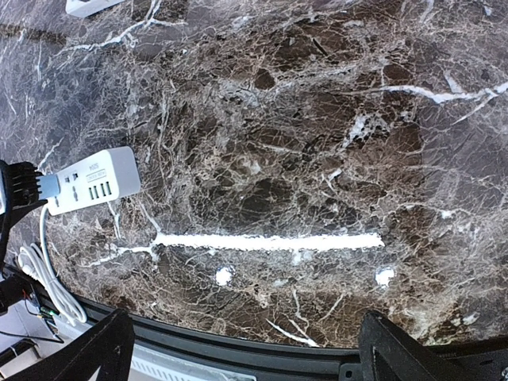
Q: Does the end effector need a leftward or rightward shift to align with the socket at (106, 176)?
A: left
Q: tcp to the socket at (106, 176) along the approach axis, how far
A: 0.153 m
